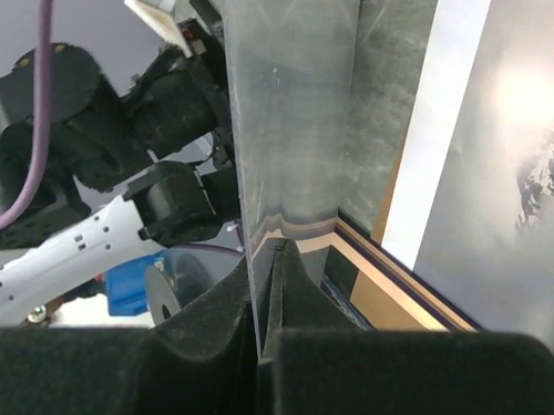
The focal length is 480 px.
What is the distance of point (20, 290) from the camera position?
19.25 inches

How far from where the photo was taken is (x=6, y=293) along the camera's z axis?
0.488 m

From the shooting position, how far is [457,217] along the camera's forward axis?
0.358m

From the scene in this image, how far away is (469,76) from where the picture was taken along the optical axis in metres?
0.316

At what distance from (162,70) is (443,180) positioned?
0.229m

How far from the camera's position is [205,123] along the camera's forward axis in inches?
14.60

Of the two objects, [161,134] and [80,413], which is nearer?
[80,413]

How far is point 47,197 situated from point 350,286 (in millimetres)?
296

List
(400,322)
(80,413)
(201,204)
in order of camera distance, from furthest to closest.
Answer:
(201,204) > (400,322) > (80,413)

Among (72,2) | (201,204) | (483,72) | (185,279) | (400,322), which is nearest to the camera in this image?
(483,72)

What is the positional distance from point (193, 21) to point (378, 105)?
0.549 feet

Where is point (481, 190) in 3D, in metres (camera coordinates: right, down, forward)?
(0.145, -0.012, 0.334)

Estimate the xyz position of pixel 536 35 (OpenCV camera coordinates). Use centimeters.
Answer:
(15.3, -10.1, 27.1)

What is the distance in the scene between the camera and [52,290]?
50.0cm

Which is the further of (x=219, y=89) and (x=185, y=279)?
(x=185, y=279)

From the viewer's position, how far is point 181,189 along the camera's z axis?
0.511 metres

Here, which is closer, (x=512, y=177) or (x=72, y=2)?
(x=512, y=177)

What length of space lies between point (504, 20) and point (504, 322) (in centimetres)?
21.1

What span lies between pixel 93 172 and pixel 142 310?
835 millimetres

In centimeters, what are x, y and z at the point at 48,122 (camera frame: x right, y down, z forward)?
(-13.5, -5.0, 28.5)

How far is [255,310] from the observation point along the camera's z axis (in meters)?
0.089

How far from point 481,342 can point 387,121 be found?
379 mm

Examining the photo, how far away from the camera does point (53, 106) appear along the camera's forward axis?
0.284 metres
